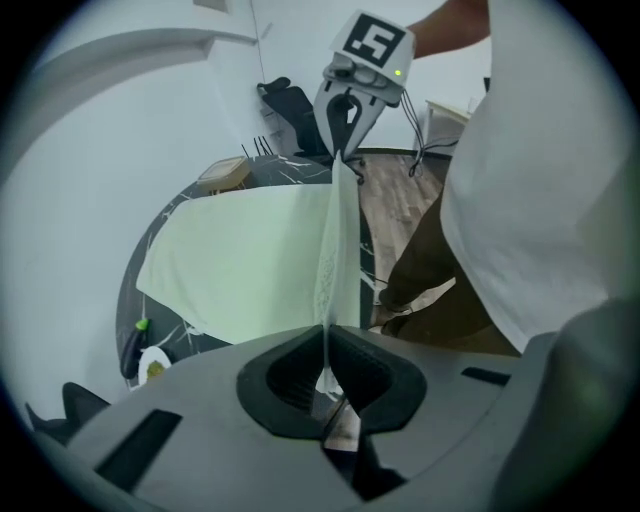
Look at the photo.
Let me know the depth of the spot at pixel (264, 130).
About 1145 mm

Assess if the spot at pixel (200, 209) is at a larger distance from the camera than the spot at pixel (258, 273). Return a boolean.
True

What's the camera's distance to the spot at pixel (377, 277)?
About 897 mm

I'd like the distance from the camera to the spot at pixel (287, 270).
About 222 mm

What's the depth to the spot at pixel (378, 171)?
About 1408 mm

